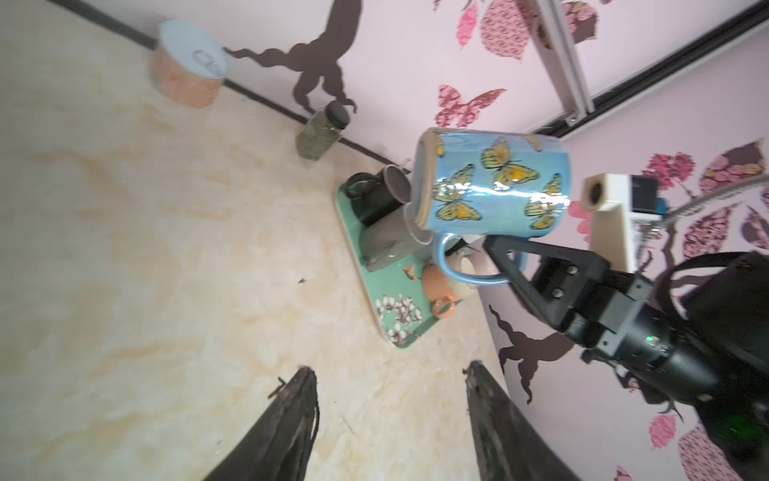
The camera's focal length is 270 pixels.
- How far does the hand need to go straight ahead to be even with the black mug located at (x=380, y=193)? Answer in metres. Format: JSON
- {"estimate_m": 0.40}
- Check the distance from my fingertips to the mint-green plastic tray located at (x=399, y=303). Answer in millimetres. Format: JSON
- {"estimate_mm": 435}
